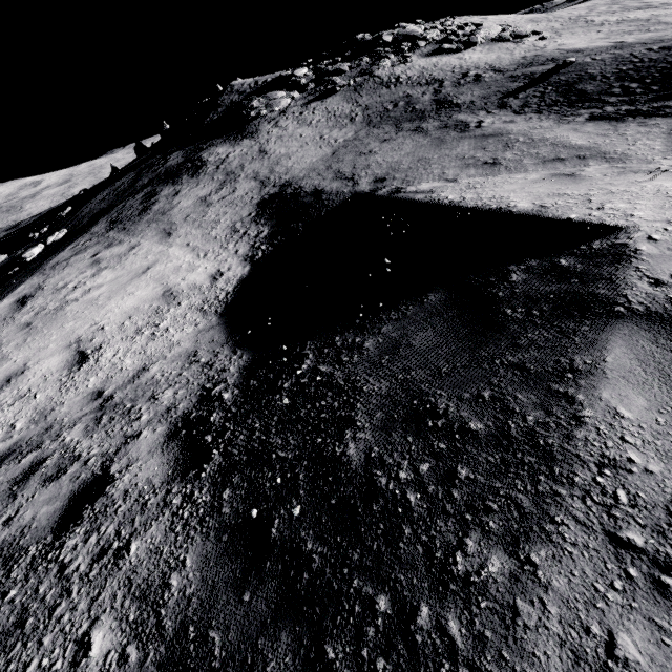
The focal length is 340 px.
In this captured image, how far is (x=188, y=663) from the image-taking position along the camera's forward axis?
1.78 meters

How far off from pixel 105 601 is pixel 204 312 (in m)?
5.31

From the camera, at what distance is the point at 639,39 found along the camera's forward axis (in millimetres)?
12953

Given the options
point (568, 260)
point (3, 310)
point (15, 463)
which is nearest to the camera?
point (568, 260)

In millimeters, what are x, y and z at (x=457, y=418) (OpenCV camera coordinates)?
(824, 560, 2283)

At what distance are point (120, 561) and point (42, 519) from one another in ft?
4.01

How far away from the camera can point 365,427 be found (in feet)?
8.55

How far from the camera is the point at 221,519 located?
252cm

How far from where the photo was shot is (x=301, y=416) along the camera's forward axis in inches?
122

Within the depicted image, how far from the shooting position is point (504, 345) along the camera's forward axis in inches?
104

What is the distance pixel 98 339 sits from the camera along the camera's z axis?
629 cm

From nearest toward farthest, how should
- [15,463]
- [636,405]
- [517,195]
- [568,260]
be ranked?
[636,405], [568,260], [15,463], [517,195]

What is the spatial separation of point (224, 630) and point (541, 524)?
175 centimetres

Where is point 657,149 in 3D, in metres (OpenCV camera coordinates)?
(5.56, -3.22, 5.80)

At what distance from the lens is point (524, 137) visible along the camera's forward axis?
821 cm

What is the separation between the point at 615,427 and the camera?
178cm

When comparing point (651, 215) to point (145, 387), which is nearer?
point (651, 215)

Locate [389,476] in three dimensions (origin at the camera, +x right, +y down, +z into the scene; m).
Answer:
(0.34, 0.90, 2.16)

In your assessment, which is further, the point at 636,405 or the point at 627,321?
the point at 627,321

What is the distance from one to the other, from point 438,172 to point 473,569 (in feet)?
28.4

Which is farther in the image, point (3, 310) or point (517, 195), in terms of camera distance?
point (3, 310)

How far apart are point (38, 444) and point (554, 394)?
18.3 feet

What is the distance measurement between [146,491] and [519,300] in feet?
12.3
